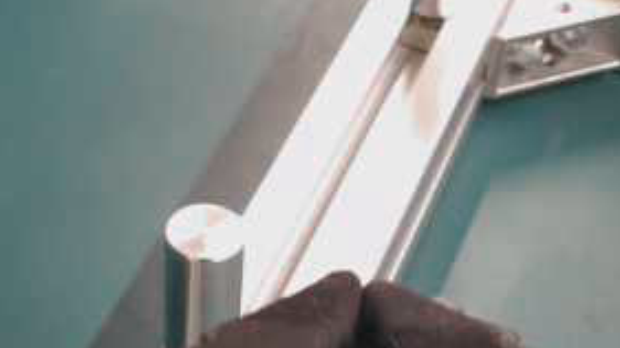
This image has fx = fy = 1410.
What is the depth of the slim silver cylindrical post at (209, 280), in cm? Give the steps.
Actual size ≈ 1.1 cm
Edges: (166, 279), (241, 281)
Apparent size = √((241 − 166)² + (281 − 279)²) = 75 px
Distance = focal length × actual size ÷ apparent size = 1410 × 1.1 ÷ 75 = 20.7 cm
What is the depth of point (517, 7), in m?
0.342
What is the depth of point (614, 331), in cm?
30.5
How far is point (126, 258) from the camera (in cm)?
30.8
